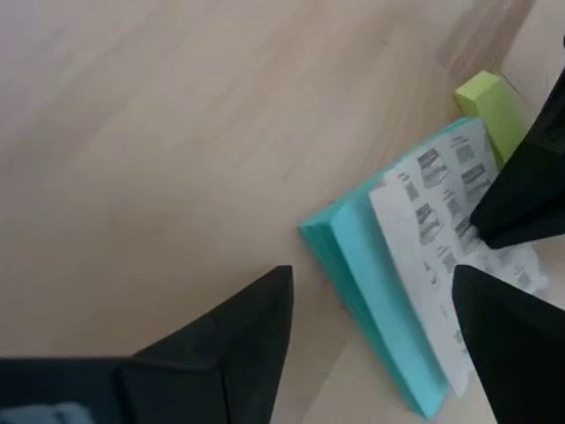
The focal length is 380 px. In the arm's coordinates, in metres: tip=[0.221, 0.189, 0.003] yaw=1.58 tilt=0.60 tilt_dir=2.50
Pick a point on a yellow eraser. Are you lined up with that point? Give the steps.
Yellow eraser: at (484, 93)
Going straight down, the gripper lands at: (355, 277)
Offset right in the picture ≈ 0.058 m
Offset up in the picture ≈ 0.071 m
Picture right, in the arm's axes = (cos(yaw), sin(yaw)) = (cos(1.58), sin(1.58)) = (-0.009, 1.000)
Picture up, in the arm's axes = (-sin(yaw), cos(yaw)) = (-1.000, -0.009)
Move = offset right × picture right + offset up × picture up = 0.058 × (-0.009, 1.000) + 0.071 × (-1.000, -0.009) = (-0.072, 0.057) m
New position = tip + move = (0.221, 0.189) + (-0.072, 0.057) = (0.149, 0.246) m
Distance to move = √((-0.072)² + 0.057²) = 0.092 m
Lined up (within 0.02 m)? 0.092 ≥ 0.02, so no
